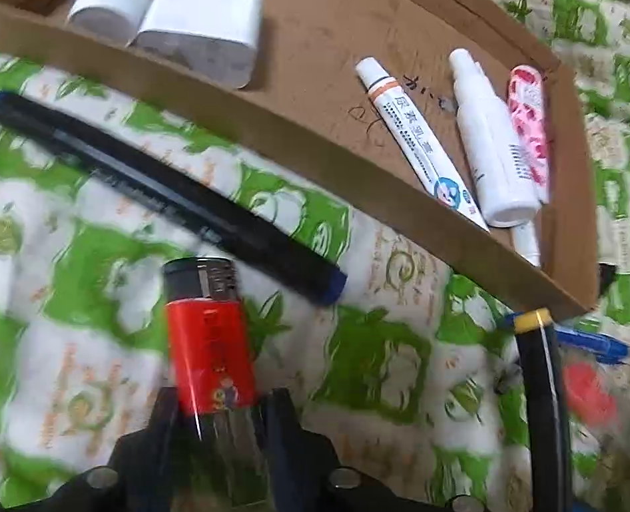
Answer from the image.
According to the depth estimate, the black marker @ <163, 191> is 13 centimeters from the camera.
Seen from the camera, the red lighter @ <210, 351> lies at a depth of 11 centimeters.
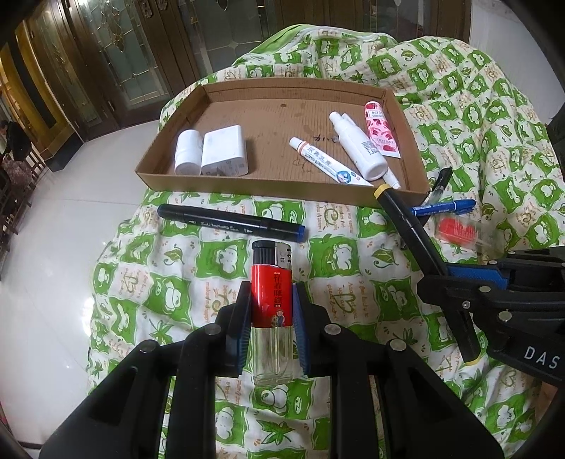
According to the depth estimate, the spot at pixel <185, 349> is 7 centimeters from the camera.
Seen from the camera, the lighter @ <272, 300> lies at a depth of 11 centimeters.
